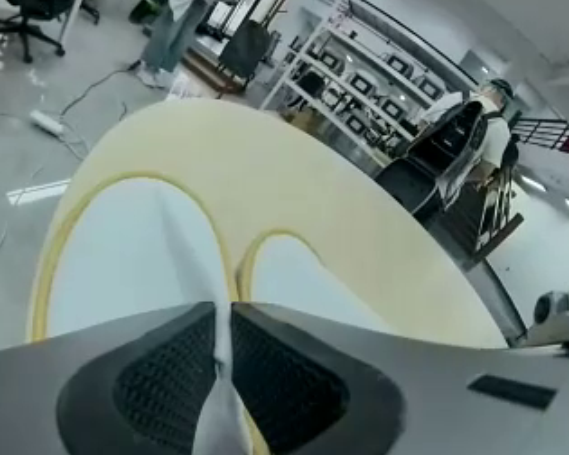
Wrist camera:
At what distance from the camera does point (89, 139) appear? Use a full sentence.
The z-distance from the camera to point (89, 139) is 149.4 cm.

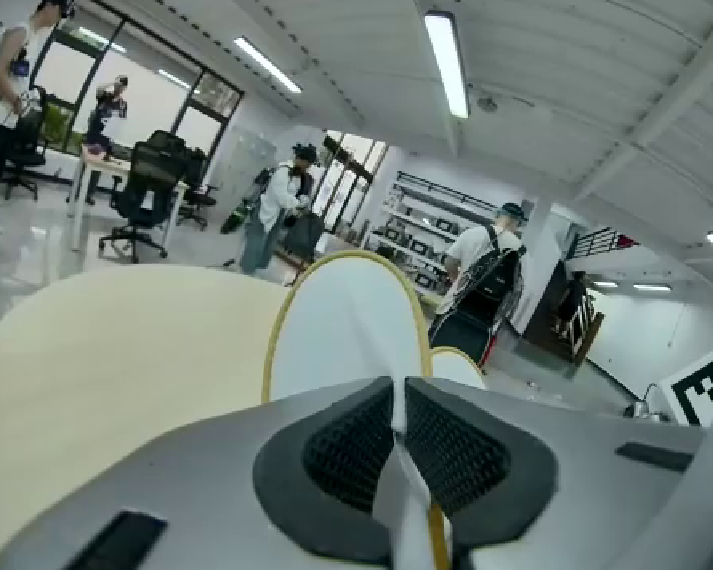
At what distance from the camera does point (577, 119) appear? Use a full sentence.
The z-distance from the camera to point (577, 119) is 173.5 cm.

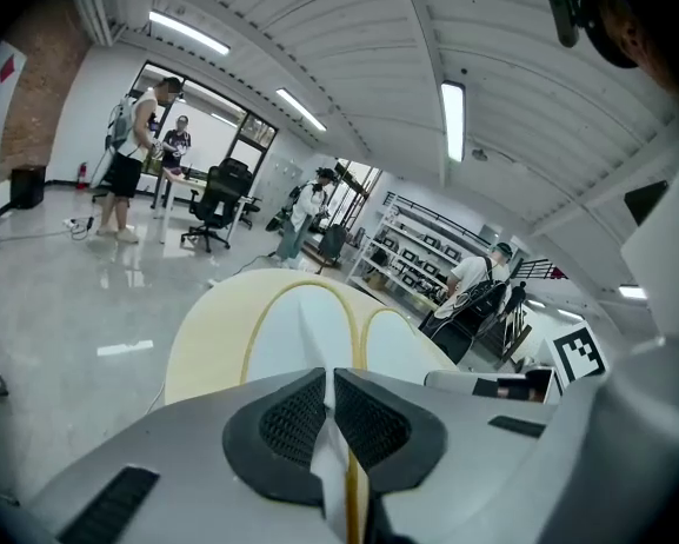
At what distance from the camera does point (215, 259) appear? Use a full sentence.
The z-distance from the camera to point (215, 259) is 235.0 cm.

